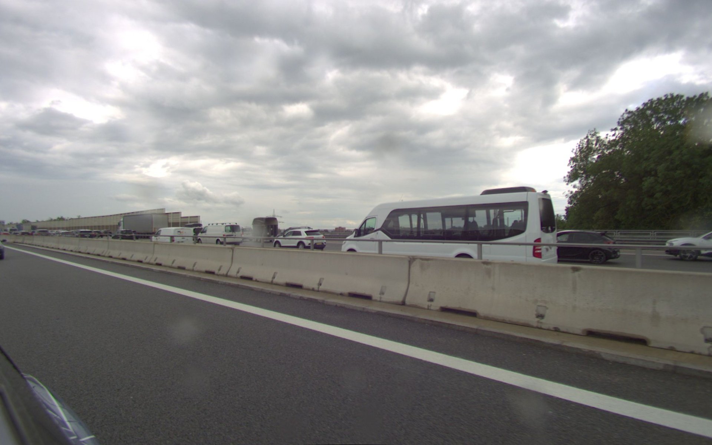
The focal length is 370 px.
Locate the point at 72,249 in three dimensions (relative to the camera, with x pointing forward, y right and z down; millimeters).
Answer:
(23190, -17429, 1736)

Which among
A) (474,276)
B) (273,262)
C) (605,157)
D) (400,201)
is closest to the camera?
(474,276)

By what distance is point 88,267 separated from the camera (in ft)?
47.5

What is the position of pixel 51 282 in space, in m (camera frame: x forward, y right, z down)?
(10.38, -8.39, 1.66)

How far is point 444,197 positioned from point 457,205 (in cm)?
60

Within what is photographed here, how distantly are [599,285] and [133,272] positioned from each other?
43.3ft

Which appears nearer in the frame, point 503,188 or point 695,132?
point 503,188

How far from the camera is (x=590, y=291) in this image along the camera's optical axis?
4631 mm

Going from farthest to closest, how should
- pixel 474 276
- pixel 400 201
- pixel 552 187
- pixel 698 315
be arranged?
pixel 400 201, pixel 552 187, pixel 474 276, pixel 698 315

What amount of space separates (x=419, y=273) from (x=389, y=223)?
805 centimetres

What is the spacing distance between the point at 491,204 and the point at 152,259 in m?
12.6

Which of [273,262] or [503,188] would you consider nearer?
[273,262]

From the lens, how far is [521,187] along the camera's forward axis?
1129 centimetres

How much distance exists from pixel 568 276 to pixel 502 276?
2.81 ft

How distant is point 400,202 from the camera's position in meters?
14.2

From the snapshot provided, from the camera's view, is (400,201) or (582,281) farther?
(400,201)

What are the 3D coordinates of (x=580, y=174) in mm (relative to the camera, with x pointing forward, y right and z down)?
(52480, 32647, -6478)

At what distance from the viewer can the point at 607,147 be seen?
46.8m

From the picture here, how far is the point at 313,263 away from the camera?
8159 millimetres

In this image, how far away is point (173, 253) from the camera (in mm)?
13229

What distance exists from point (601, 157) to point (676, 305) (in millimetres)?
46683

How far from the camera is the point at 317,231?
966 inches

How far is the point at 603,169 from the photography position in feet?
138
